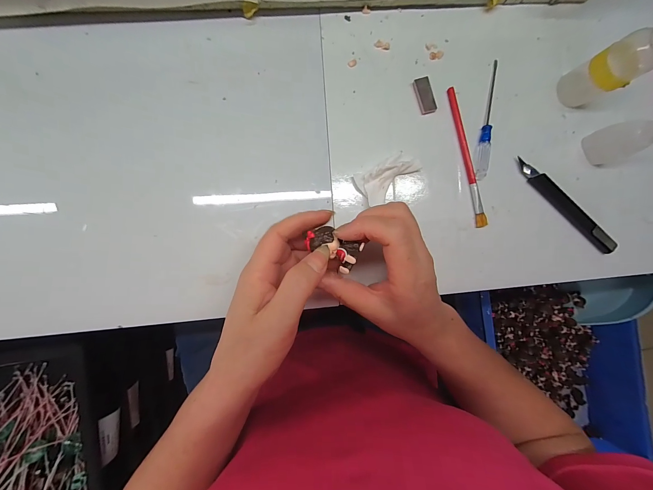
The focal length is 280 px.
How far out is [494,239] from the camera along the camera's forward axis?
294mm

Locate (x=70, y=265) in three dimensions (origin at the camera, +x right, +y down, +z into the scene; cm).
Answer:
(-34.4, 2.8, 37.5)

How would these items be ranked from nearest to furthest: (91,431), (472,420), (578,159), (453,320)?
(472,420) → (453,320) → (578,159) → (91,431)

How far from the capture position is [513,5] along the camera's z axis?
0.965 feet

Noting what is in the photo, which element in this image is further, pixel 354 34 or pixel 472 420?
pixel 354 34

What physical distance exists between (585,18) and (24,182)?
25.48 inches

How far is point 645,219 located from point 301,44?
0.42 metres

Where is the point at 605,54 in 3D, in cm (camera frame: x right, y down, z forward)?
(25.7, -17.6, 25.7)

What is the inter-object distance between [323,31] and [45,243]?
0.41 metres

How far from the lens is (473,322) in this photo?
25.27 inches

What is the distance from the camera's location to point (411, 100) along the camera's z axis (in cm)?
28.0

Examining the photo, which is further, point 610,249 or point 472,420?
point 610,249

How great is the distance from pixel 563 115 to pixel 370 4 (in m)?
0.24

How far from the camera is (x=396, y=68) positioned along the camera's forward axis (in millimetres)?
280

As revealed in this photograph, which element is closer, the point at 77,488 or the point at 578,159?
the point at 578,159

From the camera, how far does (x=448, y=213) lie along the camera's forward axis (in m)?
0.29

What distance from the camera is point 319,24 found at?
270 millimetres

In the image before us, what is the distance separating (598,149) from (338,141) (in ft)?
0.92

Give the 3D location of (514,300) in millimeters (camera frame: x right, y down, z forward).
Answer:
(449, 134, 667)

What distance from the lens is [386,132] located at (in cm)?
27.9

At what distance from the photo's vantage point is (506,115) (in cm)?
29.3

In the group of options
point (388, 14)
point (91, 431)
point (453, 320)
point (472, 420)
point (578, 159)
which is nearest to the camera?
point (472, 420)

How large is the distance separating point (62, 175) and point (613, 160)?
0.62 meters
